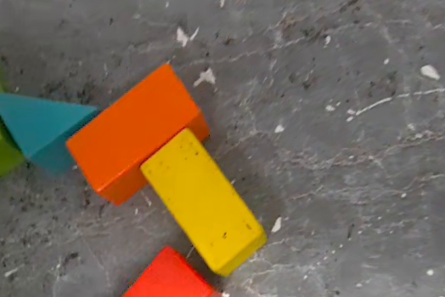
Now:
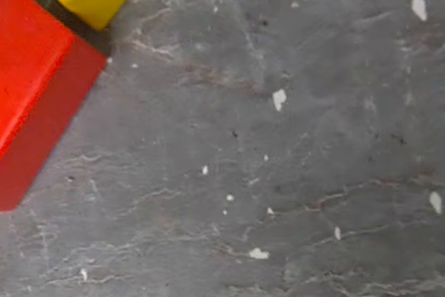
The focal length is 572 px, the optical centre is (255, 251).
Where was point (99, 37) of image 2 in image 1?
[222, 280]
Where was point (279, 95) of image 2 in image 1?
out of view
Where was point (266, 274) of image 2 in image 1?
out of view
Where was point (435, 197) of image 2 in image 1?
out of view
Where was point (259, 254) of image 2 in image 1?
out of view
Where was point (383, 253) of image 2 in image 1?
out of view
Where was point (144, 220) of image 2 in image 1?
out of view
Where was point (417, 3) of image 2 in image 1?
out of view
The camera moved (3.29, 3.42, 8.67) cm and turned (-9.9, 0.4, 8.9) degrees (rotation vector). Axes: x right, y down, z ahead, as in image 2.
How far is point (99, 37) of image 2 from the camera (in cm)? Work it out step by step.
Match in image 1: (222, 280)
Lens distortion: small, but non-square pixels can throw off triangulation
Estimated depth ~ 19.2 cm
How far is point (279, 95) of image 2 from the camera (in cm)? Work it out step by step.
Match in image 1: out of view, so can't triangulate
Estimated depth ~ 18.6 cm
